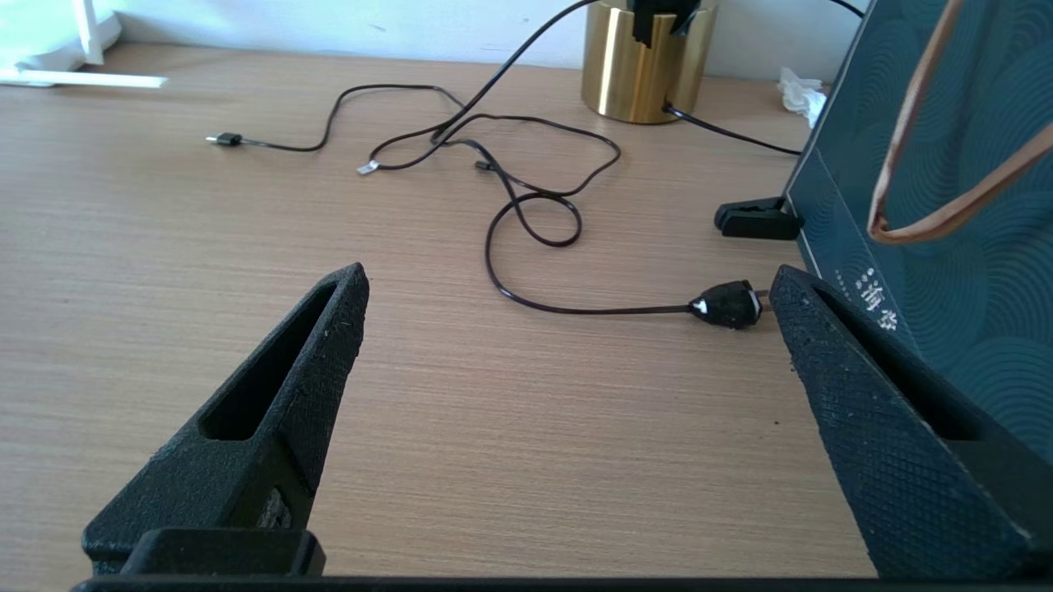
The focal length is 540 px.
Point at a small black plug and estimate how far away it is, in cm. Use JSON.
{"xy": [725, 307], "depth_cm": 35.4}
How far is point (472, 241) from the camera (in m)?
0.417
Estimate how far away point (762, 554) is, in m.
0.266
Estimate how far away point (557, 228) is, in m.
0.433
